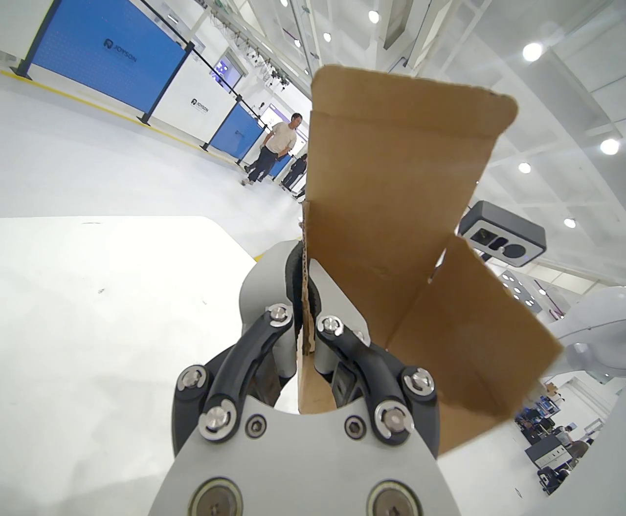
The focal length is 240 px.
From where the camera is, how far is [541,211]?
440.5 centimetres

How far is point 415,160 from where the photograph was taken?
118 mm

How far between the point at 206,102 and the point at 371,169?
430.9cm

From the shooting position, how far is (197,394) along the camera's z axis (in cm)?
6.8

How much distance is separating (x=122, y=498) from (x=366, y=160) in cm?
32.2

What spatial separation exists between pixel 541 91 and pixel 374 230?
4991 mm

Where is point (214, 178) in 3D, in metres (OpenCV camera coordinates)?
(-1.276, -1.211, 3.306)

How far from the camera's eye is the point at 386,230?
0.463 feet

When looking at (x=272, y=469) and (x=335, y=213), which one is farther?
(x=335, y=213)

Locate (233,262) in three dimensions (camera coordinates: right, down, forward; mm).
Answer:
(-187, -3, 615)

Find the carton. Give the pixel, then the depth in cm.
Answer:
(390, 219), 13.7 cm

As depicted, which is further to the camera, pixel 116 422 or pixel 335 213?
pixel 116 422

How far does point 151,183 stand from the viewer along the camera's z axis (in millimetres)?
1961

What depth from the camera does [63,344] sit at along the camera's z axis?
9.00 inches

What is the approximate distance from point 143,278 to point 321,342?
39.1cm

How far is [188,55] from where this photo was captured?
8.786 feet

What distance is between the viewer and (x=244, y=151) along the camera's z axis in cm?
482.5

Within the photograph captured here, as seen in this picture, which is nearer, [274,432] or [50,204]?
[274,432]
